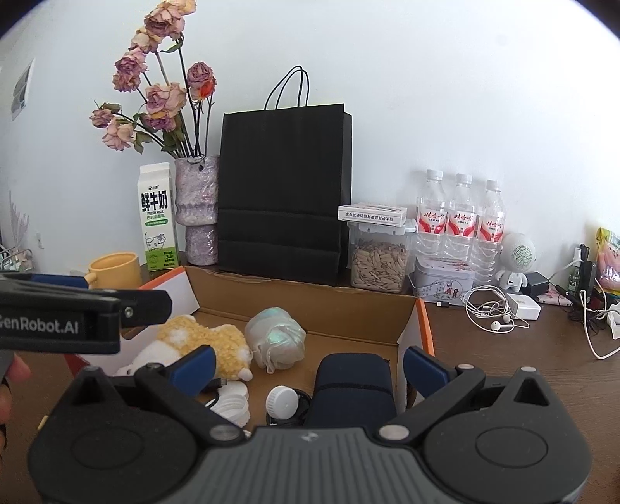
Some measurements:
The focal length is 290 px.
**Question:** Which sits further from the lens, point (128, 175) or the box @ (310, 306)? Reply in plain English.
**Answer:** Probably point (128, 175).

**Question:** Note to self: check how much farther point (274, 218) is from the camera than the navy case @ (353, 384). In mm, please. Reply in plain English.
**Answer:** It's 291 millimeters deeper.

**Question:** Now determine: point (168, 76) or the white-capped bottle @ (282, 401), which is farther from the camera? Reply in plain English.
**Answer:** point (168, 76)

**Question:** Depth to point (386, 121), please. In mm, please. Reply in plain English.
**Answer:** Estimated at 503 millimeters.

